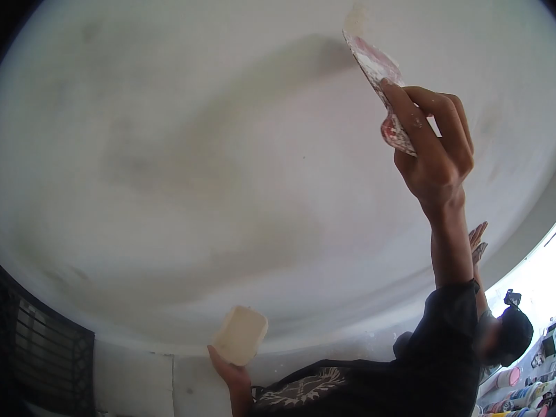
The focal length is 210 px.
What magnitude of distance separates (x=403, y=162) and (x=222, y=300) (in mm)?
535

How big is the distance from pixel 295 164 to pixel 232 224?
5.52 inches

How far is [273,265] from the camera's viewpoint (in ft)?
1.500

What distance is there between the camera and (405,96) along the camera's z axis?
0.123 m

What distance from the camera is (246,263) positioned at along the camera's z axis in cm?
43.0

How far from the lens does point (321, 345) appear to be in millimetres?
1107

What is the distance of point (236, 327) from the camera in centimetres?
43.7

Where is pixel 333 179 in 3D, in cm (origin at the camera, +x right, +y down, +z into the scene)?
(8.0, -4.2, 30.1)

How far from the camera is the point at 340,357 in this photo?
1.137 m

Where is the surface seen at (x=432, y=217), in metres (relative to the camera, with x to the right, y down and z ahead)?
(0.169, 0.009, 0.190)

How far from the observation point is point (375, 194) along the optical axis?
334 mm

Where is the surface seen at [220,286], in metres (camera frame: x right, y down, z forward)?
(-0.142, 0.189, 0.481)

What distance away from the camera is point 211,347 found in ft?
1.254

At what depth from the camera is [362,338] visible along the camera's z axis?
1206mm
